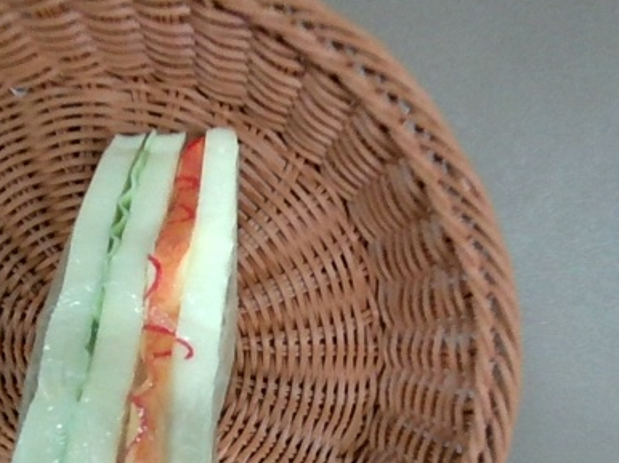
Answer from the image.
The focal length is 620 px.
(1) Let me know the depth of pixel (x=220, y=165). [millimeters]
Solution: roughly 204 mm
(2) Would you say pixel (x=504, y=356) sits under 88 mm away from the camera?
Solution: nope
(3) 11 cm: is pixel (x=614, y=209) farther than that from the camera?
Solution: yep
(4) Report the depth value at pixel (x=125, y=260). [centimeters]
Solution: roughly 17.2 cm
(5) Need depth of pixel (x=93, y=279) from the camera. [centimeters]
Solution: roughly 17.0 cm
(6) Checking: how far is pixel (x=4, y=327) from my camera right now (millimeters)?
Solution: roughly 239 mm
